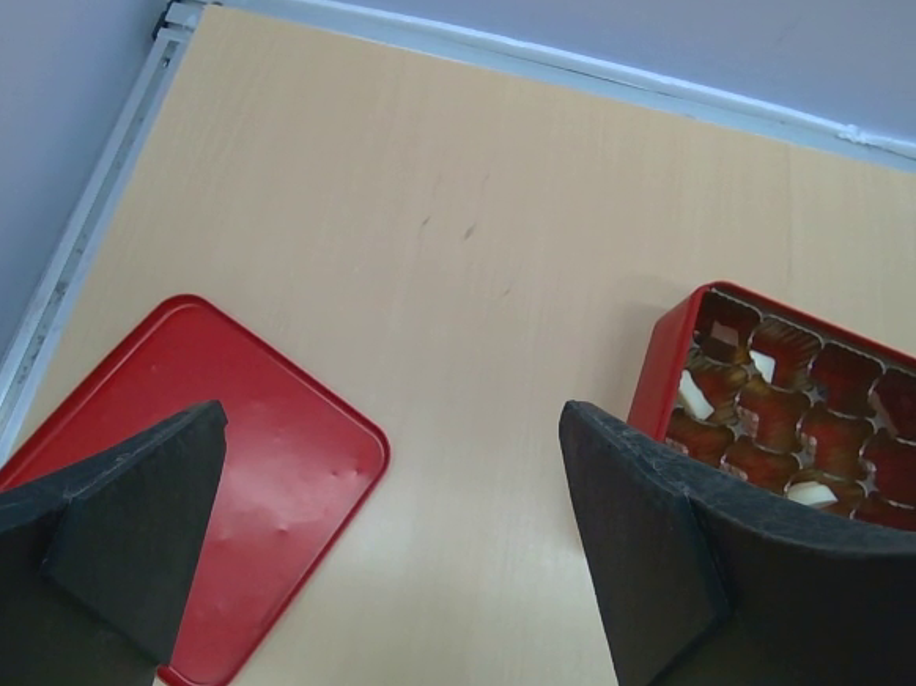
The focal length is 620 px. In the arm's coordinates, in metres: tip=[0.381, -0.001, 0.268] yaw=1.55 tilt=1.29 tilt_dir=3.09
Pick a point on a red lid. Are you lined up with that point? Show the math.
Red lid: at (306, 458)
Where the gripper would land if lowered vertically: (369, 528)
Offset right in the picture ≈ -0.040 m
Offset up in the picture ≈ 0.042 m
Picture right, in the arm's axes = (cos(yaw), sin(yaw)) = (cos(1.55), sin(1.55)) = (0.021, 1.000)
Picture up, in the arm's axes = (-sin(yaw), cos(yaw)) = (-1.000, 0.021)
Move = offset right × picture right + offset up × picture up = -0.040 × (0.021, 1.000) + 0.042 × (-1.000, 0.021) = (-0.043, -0.039) m
New position = tip + move = (0.381, -0.001) + (-0.043, -0.039) = (0.338, -0.040) m
Length of the move = √((-0.043)² + (-0.039)²) = 0.058 m
Lined up (within 0.02 m)? 0.058 ≥ 0.02, so no
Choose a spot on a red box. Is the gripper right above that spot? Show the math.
Red box: at (798, 406)
Where the gripper would land if lowered vertically: (369, 528)
Offset right in the picture ≈ 0.281 m
Offset up in the picture ≈ 0.074 m
Picture right, in the arm's axes = (cos(yaw), sin(yaw)) = (cos(1.55), sin(1.55)) = (0.021, 1.000)
Picture up, in the arm's axes = (-sin(yaw), cos(yaw)) = (-1.000, 0.021)
Move = offset right × picture right + offset up × picture up = 0.281 × (0.021, 1.000) + 0.074 × (-1.000, 0.021) = (-0.068, 0.283) m
New position = tip + move = (0.381, -0.001) + (-0.068, 0.283) = (0.313, 0.282) m
Length of the move = √((-0.068)² + 0.283²) = 0.291 m
Lined up (within 0.02 m)? 0.291 ≥ 0.02, so no
